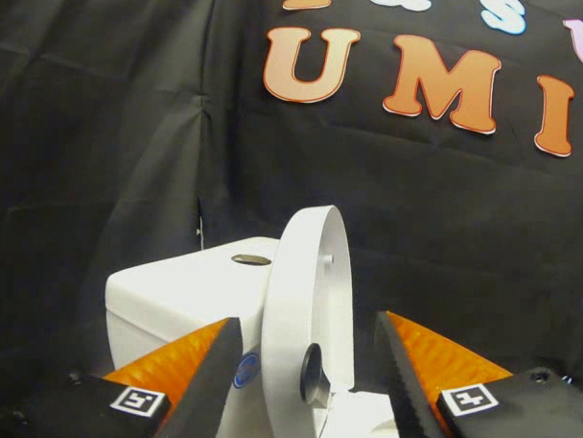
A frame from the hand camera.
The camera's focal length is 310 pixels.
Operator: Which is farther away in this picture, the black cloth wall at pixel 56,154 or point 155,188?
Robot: point 155,188
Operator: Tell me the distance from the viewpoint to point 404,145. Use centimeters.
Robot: 94.4
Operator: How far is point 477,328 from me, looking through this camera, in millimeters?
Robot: 912
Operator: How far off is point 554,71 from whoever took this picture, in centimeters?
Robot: 73.8
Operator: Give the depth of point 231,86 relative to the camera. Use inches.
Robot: 43.0
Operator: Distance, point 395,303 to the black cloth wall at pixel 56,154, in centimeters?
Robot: 117.2
